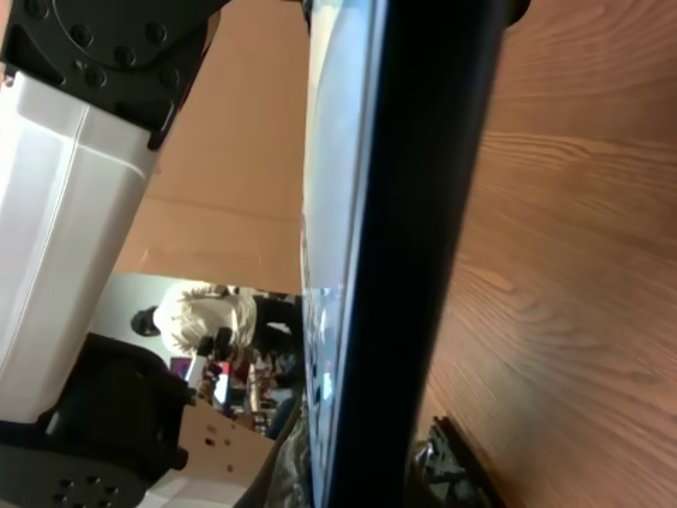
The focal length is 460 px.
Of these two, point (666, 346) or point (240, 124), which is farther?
point (240, 124)

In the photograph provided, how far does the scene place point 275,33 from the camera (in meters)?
0.829

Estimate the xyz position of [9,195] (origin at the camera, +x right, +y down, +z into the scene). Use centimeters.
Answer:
(-15.9, -2.8, 22.6)

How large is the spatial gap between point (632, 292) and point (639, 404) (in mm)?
83

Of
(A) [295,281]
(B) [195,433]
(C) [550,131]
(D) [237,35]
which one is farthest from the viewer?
(A) [295,281]

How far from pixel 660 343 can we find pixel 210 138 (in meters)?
0.767

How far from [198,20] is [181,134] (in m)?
0.702

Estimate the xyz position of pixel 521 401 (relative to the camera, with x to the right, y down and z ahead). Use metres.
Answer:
(0.185, 0.149, 0.456)

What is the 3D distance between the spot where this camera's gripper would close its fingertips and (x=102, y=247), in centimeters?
20.3

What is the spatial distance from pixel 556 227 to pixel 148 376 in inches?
15.14

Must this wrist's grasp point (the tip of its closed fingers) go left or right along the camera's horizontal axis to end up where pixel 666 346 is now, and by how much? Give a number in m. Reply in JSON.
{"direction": "right", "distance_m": 0.228}

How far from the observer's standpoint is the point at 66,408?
0.307 meters

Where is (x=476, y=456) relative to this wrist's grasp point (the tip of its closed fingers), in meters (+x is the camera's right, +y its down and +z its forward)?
(0.156, 0.199, 0.427)

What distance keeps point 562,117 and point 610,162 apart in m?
0.090

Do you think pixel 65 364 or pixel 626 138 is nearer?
pixel 65 364

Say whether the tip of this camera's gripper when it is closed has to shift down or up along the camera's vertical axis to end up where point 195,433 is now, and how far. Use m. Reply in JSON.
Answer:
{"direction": "down", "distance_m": 0.104}

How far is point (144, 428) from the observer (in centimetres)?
33.2

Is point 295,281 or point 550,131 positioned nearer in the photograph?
point 550,131

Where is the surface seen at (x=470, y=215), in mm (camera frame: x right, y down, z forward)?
(175, -51, 599)

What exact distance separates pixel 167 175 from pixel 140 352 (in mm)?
580

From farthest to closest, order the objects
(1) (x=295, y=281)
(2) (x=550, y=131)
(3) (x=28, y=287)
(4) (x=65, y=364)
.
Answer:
1. (1) (x=295, y=281)
2. (2) (x=550, y=131)
3. (4) (x=65, y=364)
4. (3) (x=28, y=287)

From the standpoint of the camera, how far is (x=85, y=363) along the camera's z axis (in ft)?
1.056

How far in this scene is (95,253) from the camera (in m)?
0.247

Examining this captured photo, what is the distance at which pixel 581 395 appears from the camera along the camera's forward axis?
1.252 feet

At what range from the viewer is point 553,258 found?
0.435m

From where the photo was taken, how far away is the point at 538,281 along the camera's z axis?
17.88 inches

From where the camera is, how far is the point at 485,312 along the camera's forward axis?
538 millimetres
